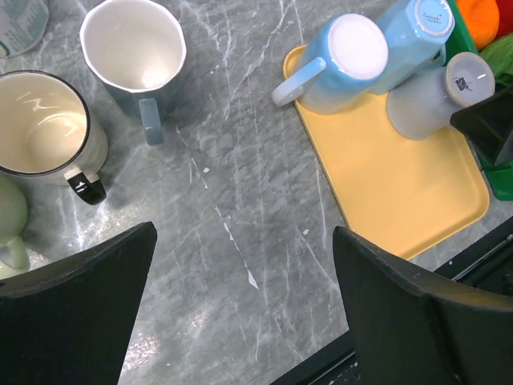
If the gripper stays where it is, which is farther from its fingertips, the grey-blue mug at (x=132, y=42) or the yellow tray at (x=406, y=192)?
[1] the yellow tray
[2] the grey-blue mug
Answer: 1
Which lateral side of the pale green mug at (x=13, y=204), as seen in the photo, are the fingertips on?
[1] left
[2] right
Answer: 2
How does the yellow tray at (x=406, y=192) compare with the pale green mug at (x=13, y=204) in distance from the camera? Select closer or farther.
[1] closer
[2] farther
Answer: 2
